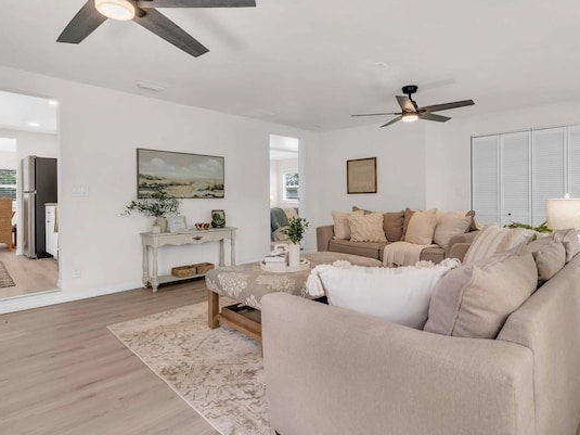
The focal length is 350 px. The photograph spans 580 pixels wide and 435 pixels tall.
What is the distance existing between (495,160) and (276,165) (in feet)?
22.9

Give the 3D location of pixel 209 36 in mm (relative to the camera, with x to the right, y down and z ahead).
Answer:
(-636, -1439, 2745)

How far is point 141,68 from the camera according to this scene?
3455 mm

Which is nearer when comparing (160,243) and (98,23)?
(98,23)

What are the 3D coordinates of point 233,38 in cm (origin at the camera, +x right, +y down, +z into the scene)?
(-45, -144, 278)

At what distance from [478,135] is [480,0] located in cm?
343

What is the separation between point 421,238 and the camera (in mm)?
4320

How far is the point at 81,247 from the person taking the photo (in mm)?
3951

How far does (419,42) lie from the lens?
2.85 m

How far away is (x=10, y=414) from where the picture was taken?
1.83 meters

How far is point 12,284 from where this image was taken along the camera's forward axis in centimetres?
427

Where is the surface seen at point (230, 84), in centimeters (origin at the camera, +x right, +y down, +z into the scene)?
(-67, -150, 388)

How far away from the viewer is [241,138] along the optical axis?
544 cm

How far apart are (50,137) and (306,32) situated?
21.5ft

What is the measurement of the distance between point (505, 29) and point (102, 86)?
160 inches

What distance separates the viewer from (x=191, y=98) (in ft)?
14.6

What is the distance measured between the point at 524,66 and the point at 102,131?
15.0 ft

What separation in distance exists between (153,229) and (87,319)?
136 cm

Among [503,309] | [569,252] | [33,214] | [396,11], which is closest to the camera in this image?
[503,309]

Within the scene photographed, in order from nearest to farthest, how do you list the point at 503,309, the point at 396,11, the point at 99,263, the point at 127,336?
the point at 503,309 < the point at 396,11 < the point at 127,336 < the point at 99,263

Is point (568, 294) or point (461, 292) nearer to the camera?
point (461, 292)

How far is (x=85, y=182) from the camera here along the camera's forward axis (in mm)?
3968

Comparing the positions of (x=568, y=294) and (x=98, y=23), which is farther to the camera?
(x=98, y=23)
